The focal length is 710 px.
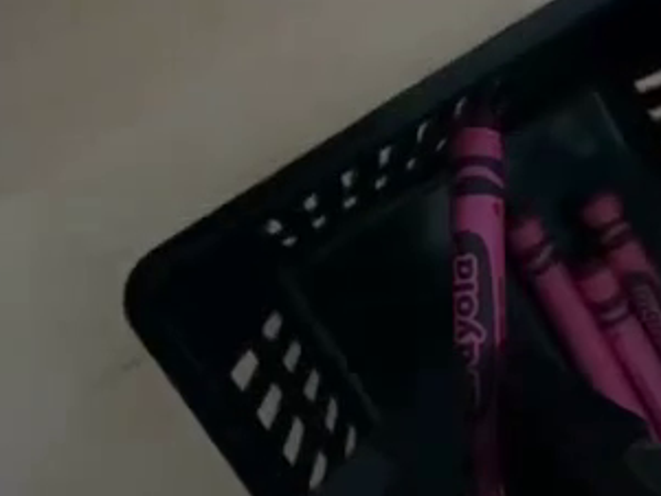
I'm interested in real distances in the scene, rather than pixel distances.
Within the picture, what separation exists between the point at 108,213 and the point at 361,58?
0.062 m

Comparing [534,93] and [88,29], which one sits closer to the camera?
[534,93]

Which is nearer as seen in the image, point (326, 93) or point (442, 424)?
point (442, 424)

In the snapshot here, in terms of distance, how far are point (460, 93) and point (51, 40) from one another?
9.2cm

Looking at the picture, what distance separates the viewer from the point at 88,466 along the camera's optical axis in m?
0.158

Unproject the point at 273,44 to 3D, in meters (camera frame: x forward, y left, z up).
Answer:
(0.153, 0.011, 0.043)

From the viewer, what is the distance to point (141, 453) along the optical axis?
15.8 centimetres

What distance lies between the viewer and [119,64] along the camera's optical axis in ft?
0.496

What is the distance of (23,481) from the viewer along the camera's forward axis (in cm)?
15.8

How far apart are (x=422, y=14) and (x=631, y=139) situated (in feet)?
0.178

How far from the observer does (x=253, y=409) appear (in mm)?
111

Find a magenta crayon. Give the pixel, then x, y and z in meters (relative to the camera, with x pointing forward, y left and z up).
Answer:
[471, 306], at (0.104, -0.021, -0.009)

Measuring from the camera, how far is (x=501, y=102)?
0.393ft

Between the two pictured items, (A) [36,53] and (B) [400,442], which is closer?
(B) [400,442]

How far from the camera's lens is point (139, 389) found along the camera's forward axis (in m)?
0.157

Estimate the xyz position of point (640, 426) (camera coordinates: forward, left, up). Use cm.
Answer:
(7.0, -3.2, -1.9)

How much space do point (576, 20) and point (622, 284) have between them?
71mm

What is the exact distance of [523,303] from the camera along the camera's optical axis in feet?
0.488
